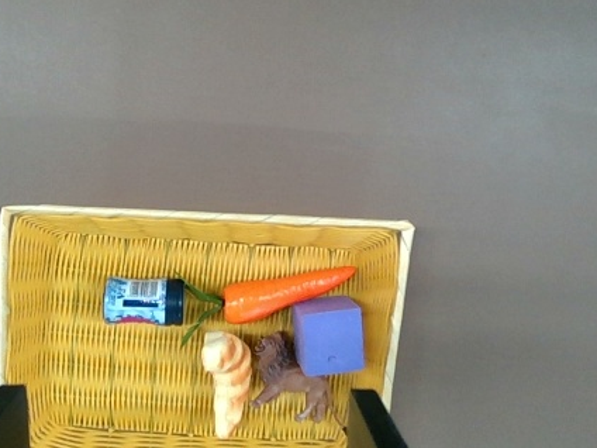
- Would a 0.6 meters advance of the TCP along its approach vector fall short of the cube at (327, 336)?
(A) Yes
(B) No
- (B)
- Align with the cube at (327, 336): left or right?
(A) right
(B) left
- (A)
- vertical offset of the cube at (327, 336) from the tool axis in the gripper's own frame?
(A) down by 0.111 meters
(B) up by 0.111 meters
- (A)
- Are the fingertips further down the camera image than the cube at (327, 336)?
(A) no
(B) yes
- (B)
